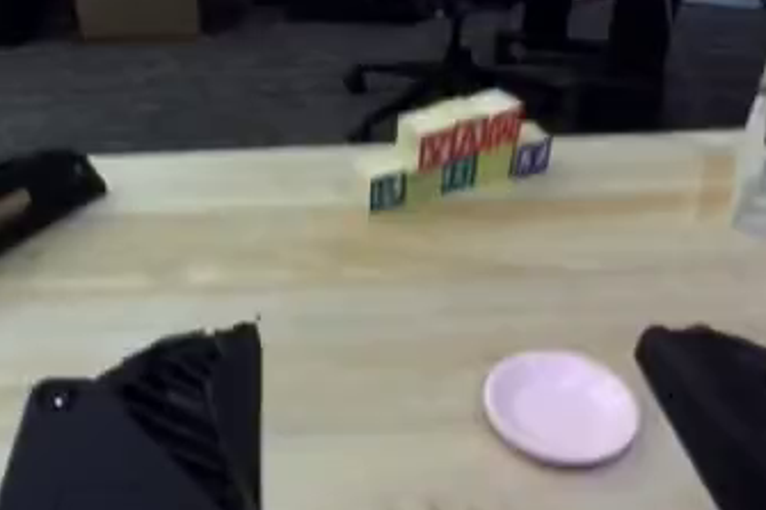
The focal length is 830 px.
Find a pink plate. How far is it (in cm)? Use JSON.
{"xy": [561, 412], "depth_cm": 44.7}
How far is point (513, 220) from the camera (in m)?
0.603
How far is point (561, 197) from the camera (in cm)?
62.5
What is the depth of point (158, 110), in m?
2.570
